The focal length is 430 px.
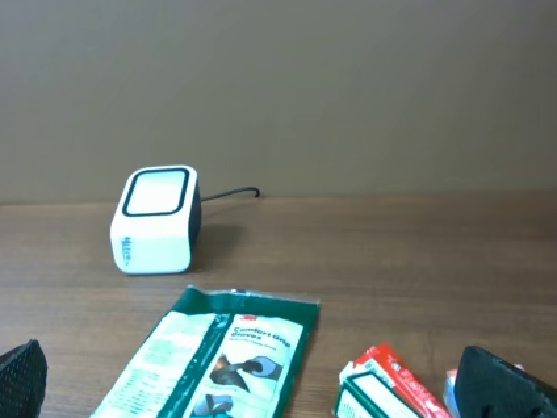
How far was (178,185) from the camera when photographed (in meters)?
0.498

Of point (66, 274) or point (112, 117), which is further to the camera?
point (112, 117)

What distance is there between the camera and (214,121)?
607mm

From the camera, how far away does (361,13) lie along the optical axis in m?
0.527

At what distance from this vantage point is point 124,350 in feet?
1.199

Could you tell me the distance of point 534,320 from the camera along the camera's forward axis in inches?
14.59

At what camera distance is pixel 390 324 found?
377mm

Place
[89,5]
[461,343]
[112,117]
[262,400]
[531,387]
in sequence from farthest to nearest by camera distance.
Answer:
[112,117] → [89,5] → [461,343] → [262,400] → [531,387]

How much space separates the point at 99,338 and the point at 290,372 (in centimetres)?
18.4

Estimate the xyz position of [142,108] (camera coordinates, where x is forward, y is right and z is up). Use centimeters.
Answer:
(60.8, -19.8, 14.6)

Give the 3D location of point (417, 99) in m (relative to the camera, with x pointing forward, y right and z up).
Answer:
(0.568, 0.180, 0.143)

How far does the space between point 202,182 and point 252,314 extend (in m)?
0.314

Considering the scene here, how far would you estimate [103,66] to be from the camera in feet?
1.920

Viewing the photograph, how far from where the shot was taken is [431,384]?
0.315 metres

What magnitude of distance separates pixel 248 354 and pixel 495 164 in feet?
1.475

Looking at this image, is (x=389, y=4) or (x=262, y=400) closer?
(x=262, y=400)

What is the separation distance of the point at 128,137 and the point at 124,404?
431mm

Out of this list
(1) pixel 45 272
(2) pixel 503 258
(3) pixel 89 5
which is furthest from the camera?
(3) pixel 89 5

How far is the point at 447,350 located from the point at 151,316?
10.39 inches

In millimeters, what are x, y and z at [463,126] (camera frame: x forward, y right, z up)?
(578, 243, 109)

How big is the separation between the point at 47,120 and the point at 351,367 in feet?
1.890

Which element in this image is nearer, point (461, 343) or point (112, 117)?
point (461, 343)

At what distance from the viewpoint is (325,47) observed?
1.802 ft
